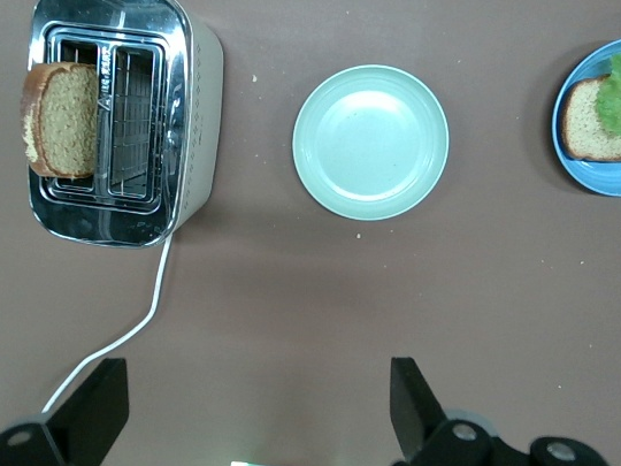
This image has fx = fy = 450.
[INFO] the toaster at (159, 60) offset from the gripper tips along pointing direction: 25.6 cm.
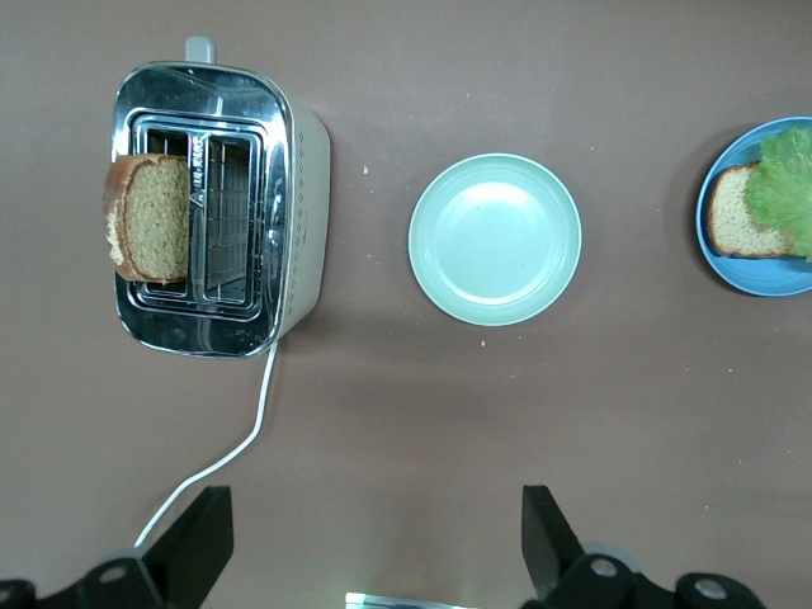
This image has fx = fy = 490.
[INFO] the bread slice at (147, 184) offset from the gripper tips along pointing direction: 23.4 cm.
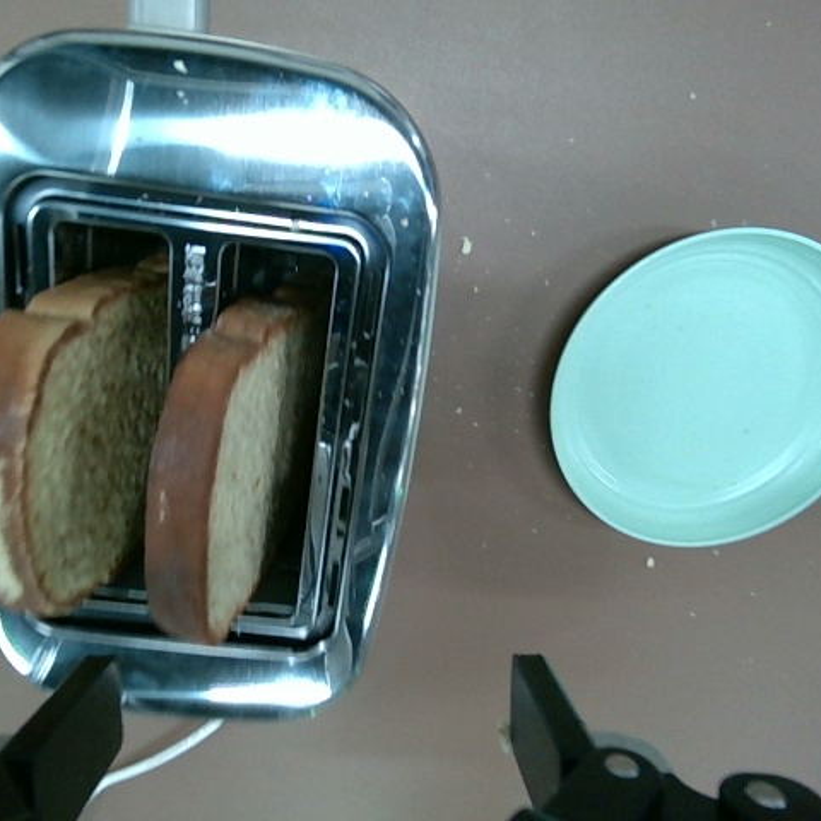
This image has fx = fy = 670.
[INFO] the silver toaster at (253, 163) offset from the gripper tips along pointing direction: 4.2 cm.
